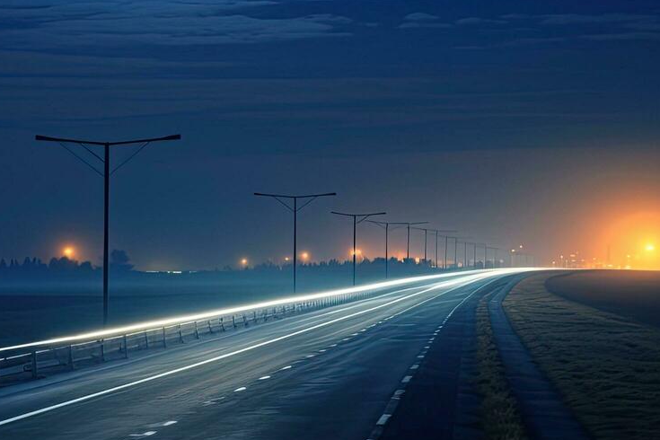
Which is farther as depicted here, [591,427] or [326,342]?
[326,342]

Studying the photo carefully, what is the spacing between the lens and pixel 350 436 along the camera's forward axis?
23.2 m

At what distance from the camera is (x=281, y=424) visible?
25.5 meters

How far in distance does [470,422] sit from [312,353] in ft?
78.0

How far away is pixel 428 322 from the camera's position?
72.2 m

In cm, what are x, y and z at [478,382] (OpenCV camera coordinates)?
(428, 469, 3454)

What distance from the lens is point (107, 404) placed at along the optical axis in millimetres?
30052

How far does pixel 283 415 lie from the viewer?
27.2 metres

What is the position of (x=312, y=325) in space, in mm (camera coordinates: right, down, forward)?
(-1017, 6355, 72289)

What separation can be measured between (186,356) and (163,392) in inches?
639

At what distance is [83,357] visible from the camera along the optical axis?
47070 mm

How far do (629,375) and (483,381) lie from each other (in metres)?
5.09

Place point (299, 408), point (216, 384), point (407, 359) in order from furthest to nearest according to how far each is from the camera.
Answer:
point (407, 359) → point (216, 384) → point (299, 408)

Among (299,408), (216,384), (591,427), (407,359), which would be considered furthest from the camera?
(407,359)

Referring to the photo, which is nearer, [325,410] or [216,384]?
[325,410]

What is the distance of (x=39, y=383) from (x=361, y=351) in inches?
616

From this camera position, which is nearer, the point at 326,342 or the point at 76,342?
the point at 76,342

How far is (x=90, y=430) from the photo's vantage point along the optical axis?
24557 mm

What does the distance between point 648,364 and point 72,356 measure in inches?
826

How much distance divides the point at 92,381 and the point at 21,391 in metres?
3.14

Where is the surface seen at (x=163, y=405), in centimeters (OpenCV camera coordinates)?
(-409, 458, 2976)

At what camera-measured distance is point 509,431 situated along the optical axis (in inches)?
896

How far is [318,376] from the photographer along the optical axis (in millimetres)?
37813
